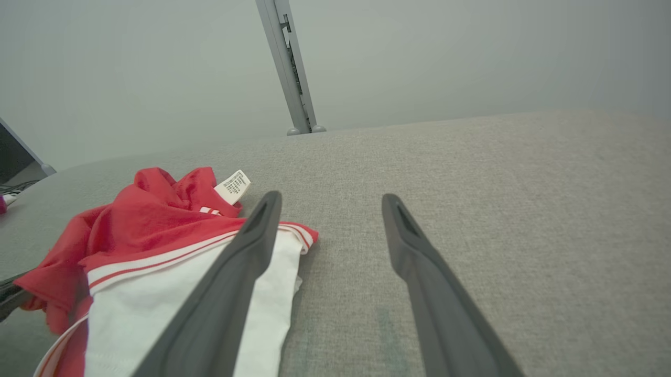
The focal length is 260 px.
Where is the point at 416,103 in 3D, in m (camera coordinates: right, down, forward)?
(0.197, -0.196, 0.610)

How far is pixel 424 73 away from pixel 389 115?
0.122m

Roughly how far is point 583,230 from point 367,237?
15.8cm

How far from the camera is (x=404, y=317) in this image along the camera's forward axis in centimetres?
15.6

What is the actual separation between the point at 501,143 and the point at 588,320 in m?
0.198

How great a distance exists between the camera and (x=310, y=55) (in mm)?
574

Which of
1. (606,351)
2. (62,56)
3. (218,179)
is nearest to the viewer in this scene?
(606,351)

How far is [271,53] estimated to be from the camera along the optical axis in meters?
0.582

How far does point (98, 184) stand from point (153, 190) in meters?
0.262

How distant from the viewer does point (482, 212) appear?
0.208 metres

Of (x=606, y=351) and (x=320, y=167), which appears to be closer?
(x=606, y=351)

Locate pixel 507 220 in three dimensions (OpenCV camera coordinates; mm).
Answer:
(136, 27, 198)

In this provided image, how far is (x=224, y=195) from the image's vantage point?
243 mm

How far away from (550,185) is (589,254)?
7.4 cm

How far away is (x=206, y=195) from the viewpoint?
9.54 inches

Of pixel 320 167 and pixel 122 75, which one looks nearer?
pixel 320 167

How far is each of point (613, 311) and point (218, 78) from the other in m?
0.746

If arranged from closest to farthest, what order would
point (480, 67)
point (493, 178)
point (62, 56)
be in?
1. point (493, 178)
2. point (480, 67)
3. point (62, 56)

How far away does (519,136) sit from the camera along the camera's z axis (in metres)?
0.289

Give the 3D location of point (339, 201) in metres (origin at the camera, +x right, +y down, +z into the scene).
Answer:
(0.006, 0.015, 0.245)

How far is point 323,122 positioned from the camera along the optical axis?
2.222 ft

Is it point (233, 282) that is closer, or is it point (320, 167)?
point (233, 282)

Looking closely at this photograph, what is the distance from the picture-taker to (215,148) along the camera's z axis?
415mm
